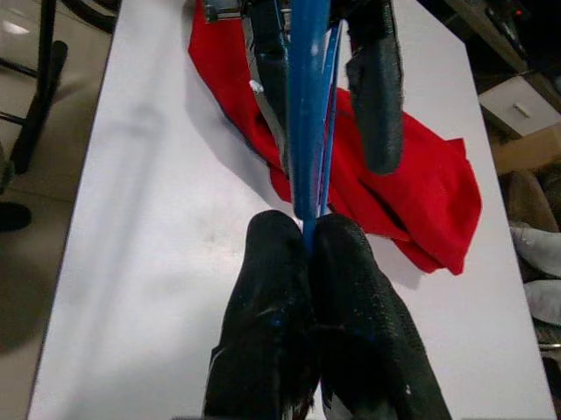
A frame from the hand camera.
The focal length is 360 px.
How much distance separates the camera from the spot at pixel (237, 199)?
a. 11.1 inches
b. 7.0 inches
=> a
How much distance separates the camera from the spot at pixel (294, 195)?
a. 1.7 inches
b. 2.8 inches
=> b
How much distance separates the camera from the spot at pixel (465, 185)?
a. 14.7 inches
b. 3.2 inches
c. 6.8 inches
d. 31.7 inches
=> a
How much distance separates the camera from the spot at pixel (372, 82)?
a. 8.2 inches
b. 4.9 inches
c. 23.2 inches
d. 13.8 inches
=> b
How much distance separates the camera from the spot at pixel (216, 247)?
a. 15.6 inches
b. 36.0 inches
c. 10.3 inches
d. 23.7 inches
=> c
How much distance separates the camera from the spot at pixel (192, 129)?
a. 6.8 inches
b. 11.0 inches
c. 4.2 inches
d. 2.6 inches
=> b
